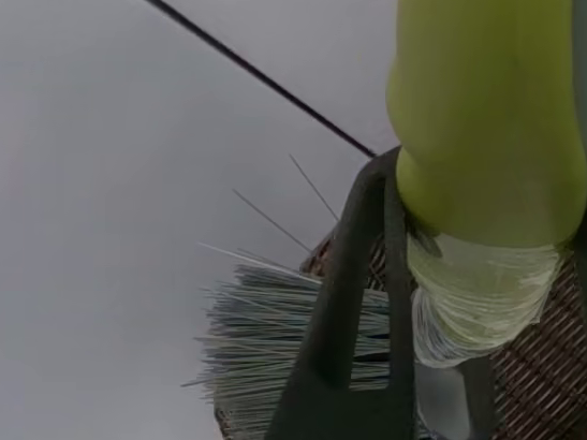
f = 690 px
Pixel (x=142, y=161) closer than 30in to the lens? Yes
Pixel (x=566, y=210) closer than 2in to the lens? No
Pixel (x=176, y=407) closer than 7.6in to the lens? No
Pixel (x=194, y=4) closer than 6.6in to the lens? No
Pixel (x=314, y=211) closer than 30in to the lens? Yes
